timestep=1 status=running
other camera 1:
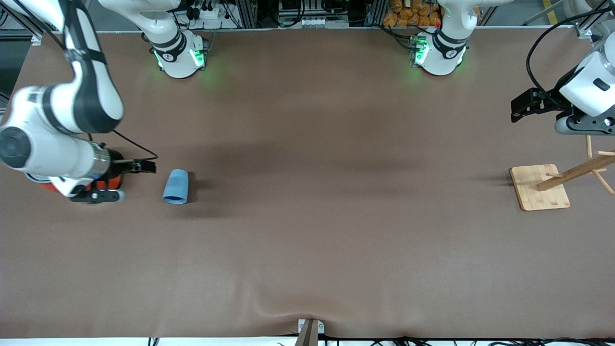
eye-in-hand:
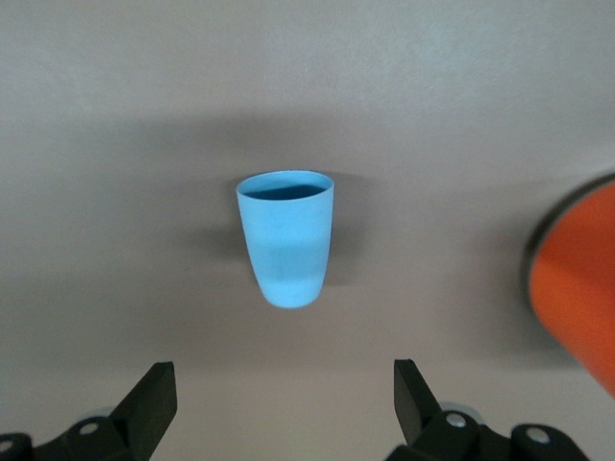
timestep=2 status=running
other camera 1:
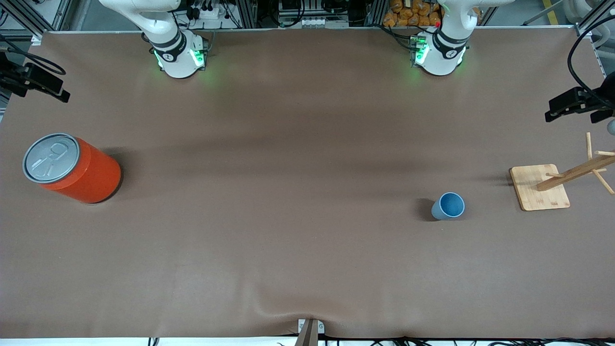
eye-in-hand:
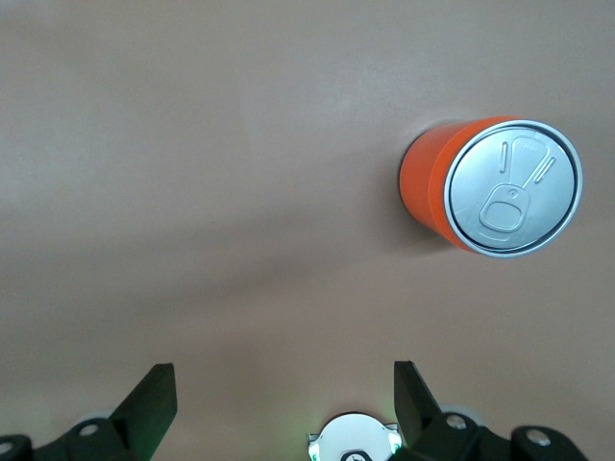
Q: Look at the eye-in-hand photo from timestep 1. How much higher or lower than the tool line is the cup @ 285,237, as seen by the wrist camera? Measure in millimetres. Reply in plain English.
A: Around 42 millimetres up, I think.
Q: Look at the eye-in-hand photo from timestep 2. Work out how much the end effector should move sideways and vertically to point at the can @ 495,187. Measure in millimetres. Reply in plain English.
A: Roughly 232 millimetres right and 80 millimetres up.
